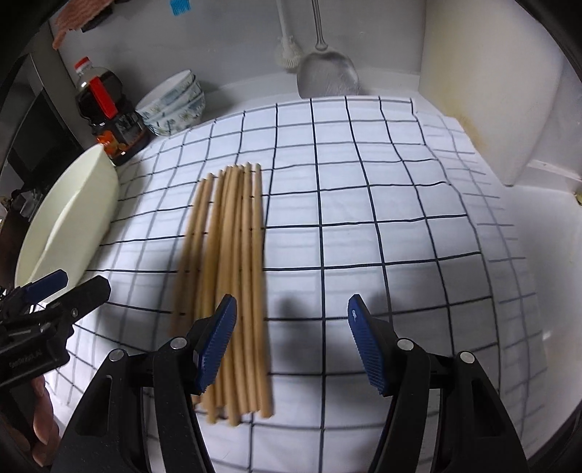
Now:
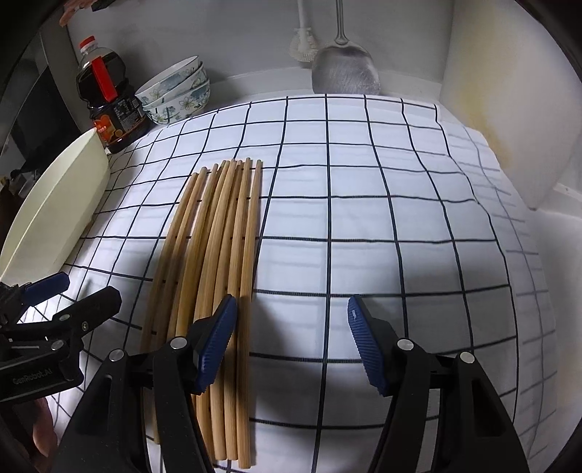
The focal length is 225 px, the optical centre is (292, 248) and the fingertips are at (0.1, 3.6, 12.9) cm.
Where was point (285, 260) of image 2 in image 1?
[287, 244]
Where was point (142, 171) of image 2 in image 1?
[151, 180]
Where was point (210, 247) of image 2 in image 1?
[224, 239]
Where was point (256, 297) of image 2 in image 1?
[266, 275]
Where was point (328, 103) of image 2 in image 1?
[313, 107]
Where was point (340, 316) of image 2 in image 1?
[334, 283]
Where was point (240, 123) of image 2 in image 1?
[237, 131]
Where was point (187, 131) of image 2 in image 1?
[190, 141]
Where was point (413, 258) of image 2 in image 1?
[391, 234]
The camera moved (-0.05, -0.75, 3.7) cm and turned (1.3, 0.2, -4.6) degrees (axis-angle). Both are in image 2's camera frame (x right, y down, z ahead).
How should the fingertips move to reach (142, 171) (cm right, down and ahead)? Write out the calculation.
Match in image 1: (151, 180)
Lens distortion: too large to triangulate
Depth by eye: about 23.5 cm
Right of the camera: about -19.8 cm
Down from the camera: about -10.2 cm
Offset = (right, down, depth) - fingertips = (-19.8, -10.2, 23.5) - (0.1, 3.6, 12.9) = (-19.9, -13.8, 10.6) cm
Between the fingers? no
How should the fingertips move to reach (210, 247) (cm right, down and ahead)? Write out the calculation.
Match in image 1: (224, 239)
Lens distortion: too large to triangulate
Depth by eye: about 15.4 cm
Right of the camera: about -5.9 cm
Down from the camera: about 0.0 cm
Offset = (right, down, depth) - fingertips = (-5.9, 0.0, 15.4) - (0.1, 3.6, 12.9) = (-6.0, -3.6, 2.5) cm
Between the fingers? no
